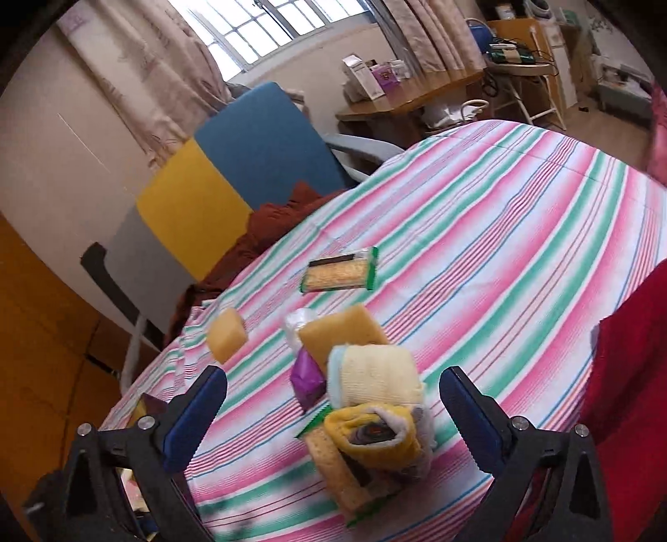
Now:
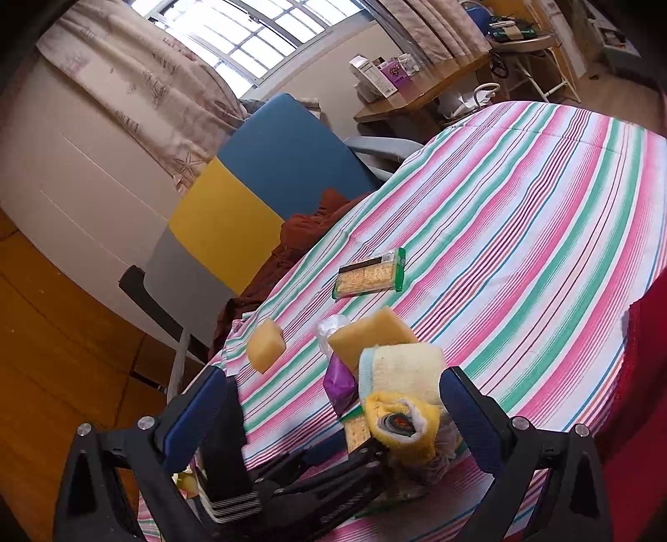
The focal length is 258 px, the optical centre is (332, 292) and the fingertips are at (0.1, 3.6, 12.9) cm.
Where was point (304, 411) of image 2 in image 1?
[267, 404]
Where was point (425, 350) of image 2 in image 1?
[395, 353]
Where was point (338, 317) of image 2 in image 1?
[305, 311]
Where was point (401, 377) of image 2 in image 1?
[370, 380]
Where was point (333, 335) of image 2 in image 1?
[302, 329]
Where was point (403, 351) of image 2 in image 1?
[372, 352]
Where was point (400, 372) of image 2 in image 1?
[370, 374]
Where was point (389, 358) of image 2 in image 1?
[358, 360]
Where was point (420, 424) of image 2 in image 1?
[400, 425]
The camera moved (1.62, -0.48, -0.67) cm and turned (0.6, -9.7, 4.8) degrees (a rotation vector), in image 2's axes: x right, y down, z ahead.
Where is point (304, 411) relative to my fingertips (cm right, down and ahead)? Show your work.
Match in image 1: (267, 404)
Lens distortion: too large to triangulate
Estimated depth ≈ 29.4 cm
Right of the camera ≈ -3.4 cm
Down from the camera ≈ 14.8 cm
From the fingertips = (right, down, depth) - fingertips = (-3.4, 14.8, 29.4) - (0.1, 3.6, 12.9) = (-3.5, 11.2, 16.5) cm
Between the fingers? no
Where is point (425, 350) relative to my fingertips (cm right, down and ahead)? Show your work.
Match in image 1: (395, 353)
Lens distortion: too large to triangulate
Estimated depth ≈ 18.3 cm
Right of the camera ≈ 7.1 cm
Down from the camera ≈ 4.5 cm
From the fingertips = (right, down, depth) - fingertips = (7.1, 4.5, 18.3) - (0.1, 3.6, 12.9) = (7.0, 0.9, 5.4) cm
Between the fingers? no
